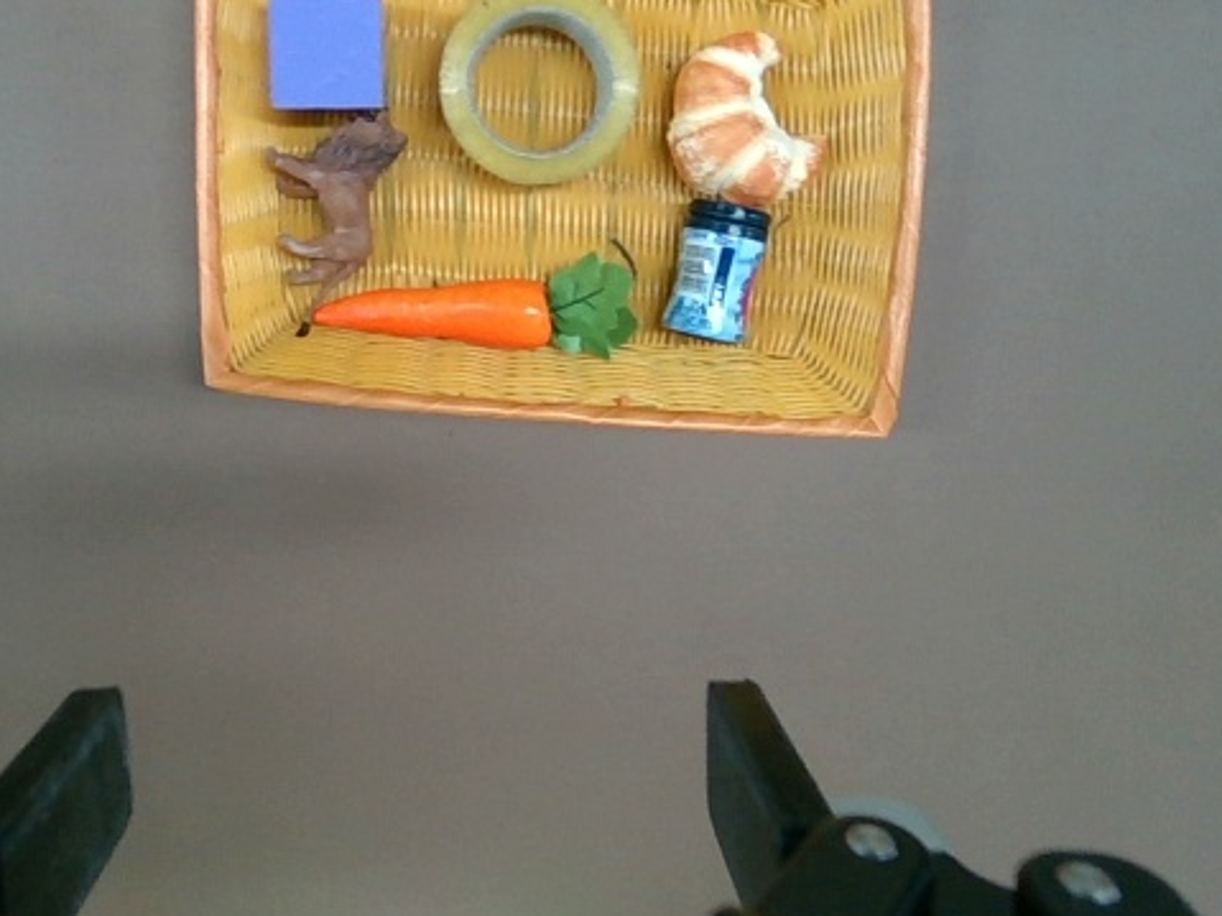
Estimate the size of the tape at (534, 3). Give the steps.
Physical size ≈ 11.0 cm
Edges: (468, 152), (611, 9)
Size in pixels = √((611 - 468)² + (152 - 9)²) = 202 px
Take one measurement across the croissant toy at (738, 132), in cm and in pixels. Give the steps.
Physical size ≈ 9.4 cm
Edges: (699, 52), (772, 201)
Size in pixels = √((772 - 699)² + (201 - 52)²) = 166 px
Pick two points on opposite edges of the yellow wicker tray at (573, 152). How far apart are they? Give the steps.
Physical size ≈ 39.6 cm
Edges: (196, 129), (922, 174)
Size in pixels = √((922 - 196)² + (174 - 129)²) = 727 px
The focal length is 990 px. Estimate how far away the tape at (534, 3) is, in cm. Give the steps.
Depth = focal length · physical size / size in pixels = 990 · 11.0 / 202 = 53.9 cm
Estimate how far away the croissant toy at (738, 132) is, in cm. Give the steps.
Depth = focal length · physical size / size in pixels = 990 · 9.4 / 166 = 56.1 cm
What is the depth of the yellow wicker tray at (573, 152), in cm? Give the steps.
Depth = focal length · physical size / size in pixels = 990 · 39.6 / 727 = 53.9 cm
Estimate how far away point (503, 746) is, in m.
0.650
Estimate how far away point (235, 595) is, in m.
0.636
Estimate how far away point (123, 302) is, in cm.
61.1
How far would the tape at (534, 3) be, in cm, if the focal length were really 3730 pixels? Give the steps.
Depth = focal length · physical size / size in pixels = 3730 · 11.0 / 202 = 203.1 cm
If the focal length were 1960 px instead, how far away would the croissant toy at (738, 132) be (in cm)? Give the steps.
Depth = focal length · physical size / size in pixels = 1960 · 9.4 / 166 = 111.0 cm
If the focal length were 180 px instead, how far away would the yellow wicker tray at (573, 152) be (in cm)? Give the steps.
Depth = focal length · physical size / size in pixels = 180 · 39.6 / 727 = 9.8 cm
